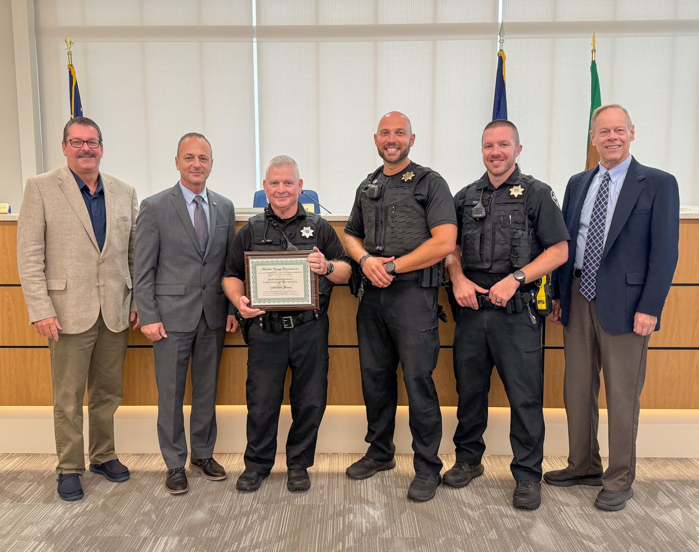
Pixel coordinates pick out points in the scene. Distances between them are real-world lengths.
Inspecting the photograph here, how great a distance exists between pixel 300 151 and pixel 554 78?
135 inches

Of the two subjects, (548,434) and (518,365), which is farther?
(548,434)

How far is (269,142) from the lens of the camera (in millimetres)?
6273

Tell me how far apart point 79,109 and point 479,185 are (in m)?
5.25

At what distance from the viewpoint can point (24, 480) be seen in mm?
2664

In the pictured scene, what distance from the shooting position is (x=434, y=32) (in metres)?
6.02

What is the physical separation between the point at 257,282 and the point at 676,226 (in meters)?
2.02

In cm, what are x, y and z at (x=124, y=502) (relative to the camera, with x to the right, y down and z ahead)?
(-115, 116, 242)

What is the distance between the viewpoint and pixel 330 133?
6270mm

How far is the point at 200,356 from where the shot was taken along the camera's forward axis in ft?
8.53

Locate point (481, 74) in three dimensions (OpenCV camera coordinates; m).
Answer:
(1.72, -2.62, 6.12)

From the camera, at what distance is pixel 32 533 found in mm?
2160

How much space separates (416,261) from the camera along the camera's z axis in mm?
2309

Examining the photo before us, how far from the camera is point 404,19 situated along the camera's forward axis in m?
6.00

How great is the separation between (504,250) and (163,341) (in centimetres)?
183

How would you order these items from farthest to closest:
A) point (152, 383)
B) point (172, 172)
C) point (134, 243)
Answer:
point (172, 172), point (152, 383), point (134, 243)

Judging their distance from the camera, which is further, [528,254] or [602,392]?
[602,392]

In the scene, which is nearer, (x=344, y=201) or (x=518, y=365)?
(x=518, y=365)

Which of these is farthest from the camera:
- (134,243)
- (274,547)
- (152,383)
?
(152,383)

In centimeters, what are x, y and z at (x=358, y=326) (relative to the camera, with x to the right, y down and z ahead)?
(5, 28, 259)

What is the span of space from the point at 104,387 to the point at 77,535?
2.53 feet

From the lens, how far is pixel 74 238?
2439mm

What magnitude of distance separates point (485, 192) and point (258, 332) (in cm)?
138
